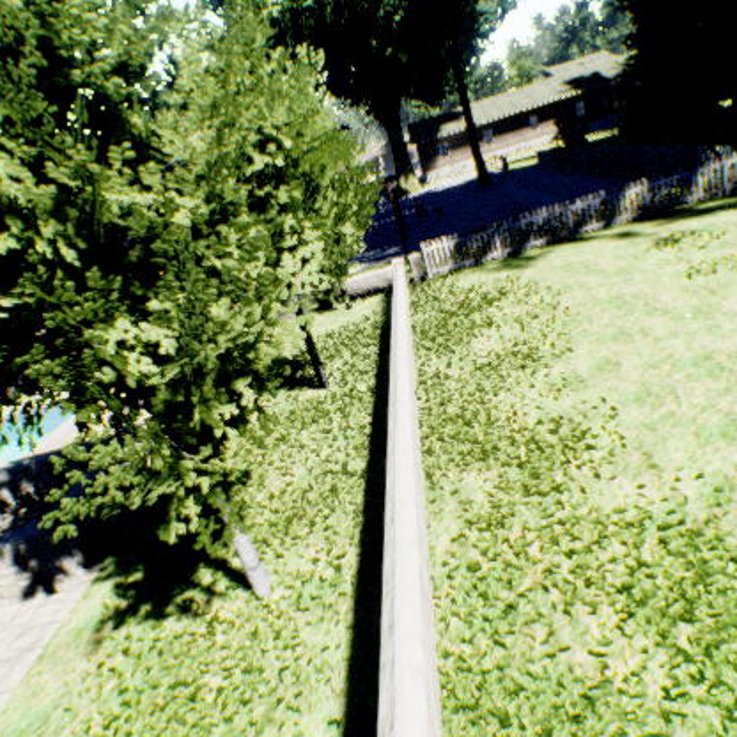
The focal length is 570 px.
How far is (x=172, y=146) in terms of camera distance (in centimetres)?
514

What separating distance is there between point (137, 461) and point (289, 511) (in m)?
4.14

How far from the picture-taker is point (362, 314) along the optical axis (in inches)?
712

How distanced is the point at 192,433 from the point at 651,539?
486 centimetres

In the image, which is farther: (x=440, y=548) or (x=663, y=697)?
(x=440, y=548)

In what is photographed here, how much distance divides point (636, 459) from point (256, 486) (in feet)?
19.5

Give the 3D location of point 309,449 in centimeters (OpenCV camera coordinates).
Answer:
(-109, 148, 1041)

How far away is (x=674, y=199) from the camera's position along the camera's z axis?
18.9 metres

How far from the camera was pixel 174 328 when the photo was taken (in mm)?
5150

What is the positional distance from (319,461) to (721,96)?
3583 cm

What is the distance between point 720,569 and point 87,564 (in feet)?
28.3

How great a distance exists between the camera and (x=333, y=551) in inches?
292

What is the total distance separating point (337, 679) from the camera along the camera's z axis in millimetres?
5546

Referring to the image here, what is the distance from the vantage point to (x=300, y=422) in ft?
37.6

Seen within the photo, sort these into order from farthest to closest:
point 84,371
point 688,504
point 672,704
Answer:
point 688,504 → point 84,371 → point 672,704

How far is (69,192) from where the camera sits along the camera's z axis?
536cm

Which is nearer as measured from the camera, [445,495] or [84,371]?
[84,371]

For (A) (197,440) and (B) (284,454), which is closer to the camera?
(A) (197,440)

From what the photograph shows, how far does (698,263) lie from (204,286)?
41.2 ft

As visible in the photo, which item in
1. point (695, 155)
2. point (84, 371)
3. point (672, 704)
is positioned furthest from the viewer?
point (695, 155)

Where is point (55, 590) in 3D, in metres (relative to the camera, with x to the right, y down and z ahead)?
(-4.65, 3.31, 8.46)

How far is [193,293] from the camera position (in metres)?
4.46

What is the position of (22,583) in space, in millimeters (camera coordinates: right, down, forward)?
(-5181, 3225, 8507)
